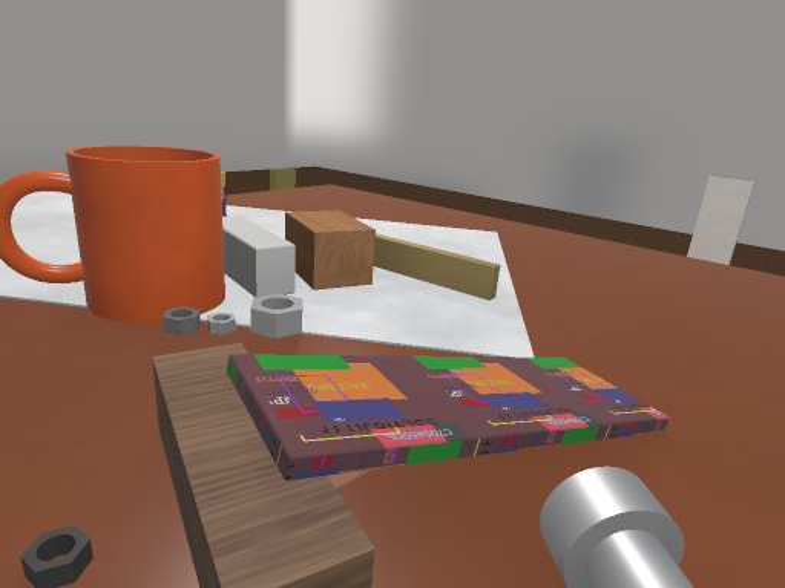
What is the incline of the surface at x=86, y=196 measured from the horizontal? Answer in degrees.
90
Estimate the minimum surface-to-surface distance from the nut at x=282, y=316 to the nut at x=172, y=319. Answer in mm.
27
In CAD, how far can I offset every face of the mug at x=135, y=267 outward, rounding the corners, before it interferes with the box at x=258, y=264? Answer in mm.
11
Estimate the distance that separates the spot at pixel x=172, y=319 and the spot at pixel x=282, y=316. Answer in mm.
54
